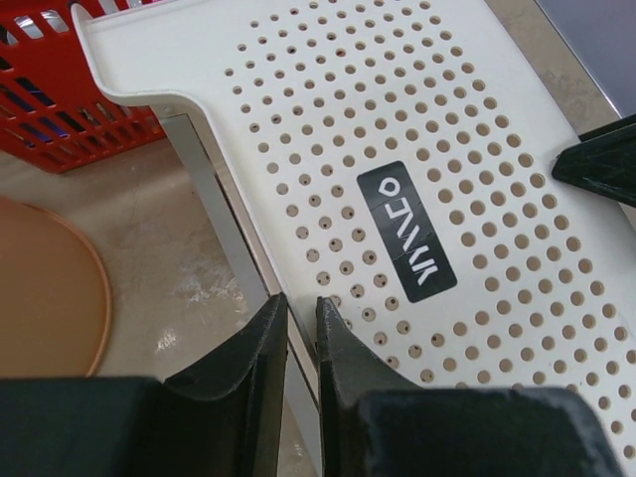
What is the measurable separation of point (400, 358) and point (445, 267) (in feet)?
0.132

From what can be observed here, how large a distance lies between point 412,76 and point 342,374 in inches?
5.76

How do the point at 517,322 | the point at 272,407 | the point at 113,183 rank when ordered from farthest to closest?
the point at 113,183, the point at 517,322, the point at 272,407

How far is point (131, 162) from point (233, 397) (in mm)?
433

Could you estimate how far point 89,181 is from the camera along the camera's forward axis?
41.5 centimetres

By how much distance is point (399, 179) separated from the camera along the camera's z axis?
0.534 ft

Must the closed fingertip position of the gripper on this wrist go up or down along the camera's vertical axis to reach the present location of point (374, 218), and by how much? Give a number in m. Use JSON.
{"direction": "up", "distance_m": 0.034}

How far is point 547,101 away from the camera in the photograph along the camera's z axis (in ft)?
0.588

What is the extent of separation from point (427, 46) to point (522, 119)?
0.185ft

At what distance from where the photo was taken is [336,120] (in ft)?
0.548

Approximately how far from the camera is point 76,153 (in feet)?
1.249

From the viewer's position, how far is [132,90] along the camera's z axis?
0.162 m

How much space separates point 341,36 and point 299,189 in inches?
3.09

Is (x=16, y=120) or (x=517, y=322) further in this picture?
(x=16, y=120)

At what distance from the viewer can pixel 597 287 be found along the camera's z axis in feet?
0.533

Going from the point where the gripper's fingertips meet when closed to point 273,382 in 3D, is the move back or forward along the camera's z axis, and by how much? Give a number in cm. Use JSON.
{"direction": "back", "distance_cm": 5.2}

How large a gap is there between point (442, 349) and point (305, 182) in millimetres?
86

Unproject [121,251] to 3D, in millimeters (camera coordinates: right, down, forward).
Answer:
(-211, 11, 401)

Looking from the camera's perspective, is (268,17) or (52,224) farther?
(52,224)

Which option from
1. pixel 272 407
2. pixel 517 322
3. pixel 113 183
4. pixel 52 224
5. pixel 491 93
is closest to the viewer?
pixel 272 407

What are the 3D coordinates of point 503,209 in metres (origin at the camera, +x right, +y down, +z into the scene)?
(0.076, -0.014, 0.164)

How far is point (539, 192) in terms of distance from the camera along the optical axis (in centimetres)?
16.7

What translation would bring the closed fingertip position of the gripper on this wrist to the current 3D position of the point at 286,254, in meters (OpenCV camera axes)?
(-0.006, -0.019, 0.002)

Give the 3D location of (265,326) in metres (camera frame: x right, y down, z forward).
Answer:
(-0.016, 0.024, 0.108)

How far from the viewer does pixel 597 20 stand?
0.544 metres

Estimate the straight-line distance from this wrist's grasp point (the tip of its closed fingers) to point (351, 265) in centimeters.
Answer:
2.4
